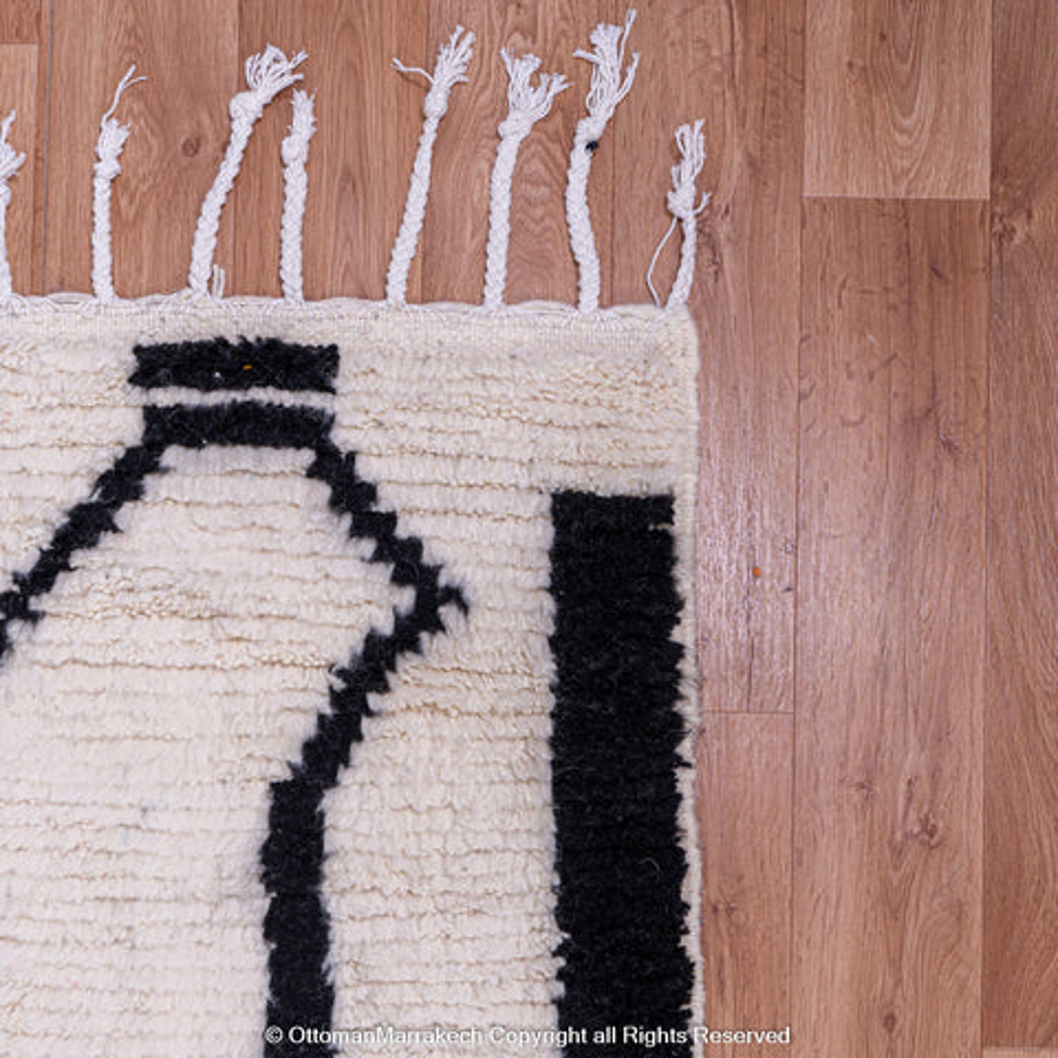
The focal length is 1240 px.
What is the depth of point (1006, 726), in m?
0.635
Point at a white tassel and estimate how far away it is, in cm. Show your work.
Location: (589, 142)
Edges: (580, 309), (629, 12)
Size in pixels = sqrt((629 - 580)^2 + (309 - 12)^2) = 301 px
Actual size: about 15.5 cm
Depth = focal length * actual size / size in pixels = 1240 * 15.5 / 301 = 63.9 cm
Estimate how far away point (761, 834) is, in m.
0.633
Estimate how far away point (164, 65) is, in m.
0.648
